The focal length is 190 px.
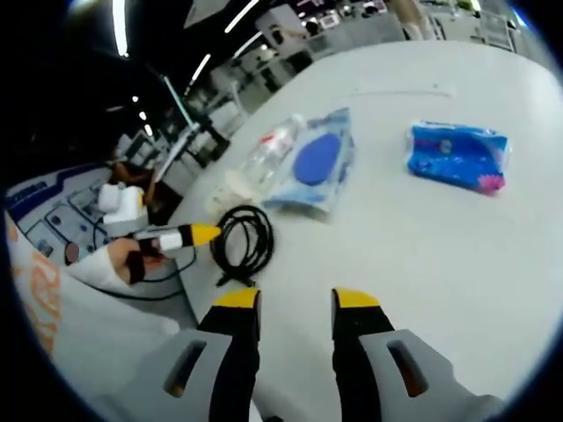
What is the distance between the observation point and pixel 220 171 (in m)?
0.54

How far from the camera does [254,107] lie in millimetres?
3916

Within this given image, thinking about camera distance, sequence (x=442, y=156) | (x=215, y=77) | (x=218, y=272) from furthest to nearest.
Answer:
(x=215, y=77), (x=218, y=272), (x=442, y=156)

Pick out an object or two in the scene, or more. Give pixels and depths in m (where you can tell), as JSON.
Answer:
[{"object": "coil", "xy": [242, 241], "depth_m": 0.293}, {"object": "blue packet", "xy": [457, 154]}]

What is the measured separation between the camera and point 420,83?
261 millimetres

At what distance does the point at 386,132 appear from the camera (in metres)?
0.25

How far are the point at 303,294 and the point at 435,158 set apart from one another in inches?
8.61

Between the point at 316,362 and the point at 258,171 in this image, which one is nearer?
the point at 316,362

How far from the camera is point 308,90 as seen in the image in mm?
550

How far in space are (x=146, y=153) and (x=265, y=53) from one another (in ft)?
11.03

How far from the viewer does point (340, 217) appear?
0.21 metres

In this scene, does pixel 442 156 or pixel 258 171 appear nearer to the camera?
pixel 442 156

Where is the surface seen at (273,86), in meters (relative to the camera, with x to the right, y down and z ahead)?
(-0.436, -2.775, 3.683)

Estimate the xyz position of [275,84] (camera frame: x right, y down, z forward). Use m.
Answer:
(-0.370, -2.781, 3.622)

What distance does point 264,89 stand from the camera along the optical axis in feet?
12.31

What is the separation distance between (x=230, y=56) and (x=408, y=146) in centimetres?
473.5

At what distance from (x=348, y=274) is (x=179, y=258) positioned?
1.359 ft

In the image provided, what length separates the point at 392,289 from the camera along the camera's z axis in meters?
0.14
